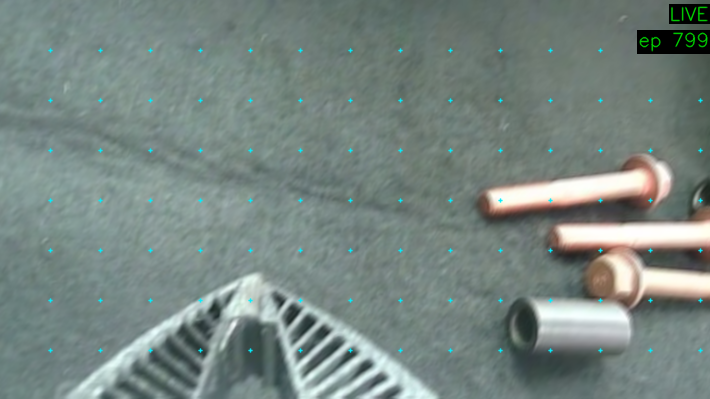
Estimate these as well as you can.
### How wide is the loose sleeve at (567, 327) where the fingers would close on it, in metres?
Roughly 0.016 m

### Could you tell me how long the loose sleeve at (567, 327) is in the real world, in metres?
Roughly 0.036 m

